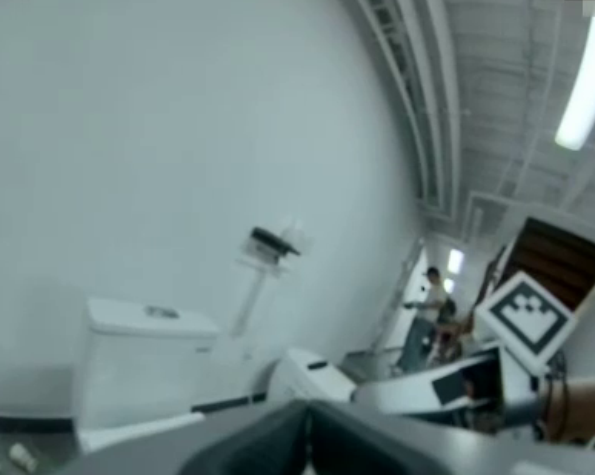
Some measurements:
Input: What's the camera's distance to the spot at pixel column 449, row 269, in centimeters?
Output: 440.1 cm
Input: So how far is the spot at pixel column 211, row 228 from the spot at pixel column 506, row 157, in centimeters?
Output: 272.3 cm
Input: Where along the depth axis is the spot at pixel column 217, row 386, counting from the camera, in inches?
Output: 43.9 in
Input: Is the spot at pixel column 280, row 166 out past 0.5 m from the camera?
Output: yes
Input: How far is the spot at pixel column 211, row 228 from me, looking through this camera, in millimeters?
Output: 946 mm
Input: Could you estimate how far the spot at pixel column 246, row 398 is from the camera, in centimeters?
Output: 132.0 cm
